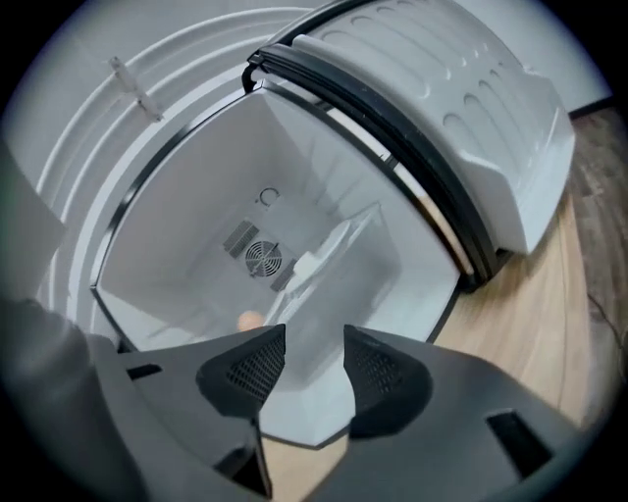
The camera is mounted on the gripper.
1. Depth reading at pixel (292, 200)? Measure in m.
around 0.343 m
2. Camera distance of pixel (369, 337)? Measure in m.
around 0.081 m
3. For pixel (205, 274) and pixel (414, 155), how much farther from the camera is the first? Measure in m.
around 0.191 m
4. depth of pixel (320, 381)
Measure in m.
around 0.250 m
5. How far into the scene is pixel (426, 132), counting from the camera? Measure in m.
around 0.098 m
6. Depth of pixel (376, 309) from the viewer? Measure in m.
around 0.292 m
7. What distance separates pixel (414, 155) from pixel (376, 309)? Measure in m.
around 0.283 m
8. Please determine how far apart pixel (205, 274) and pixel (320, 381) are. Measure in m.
around 0.351 m
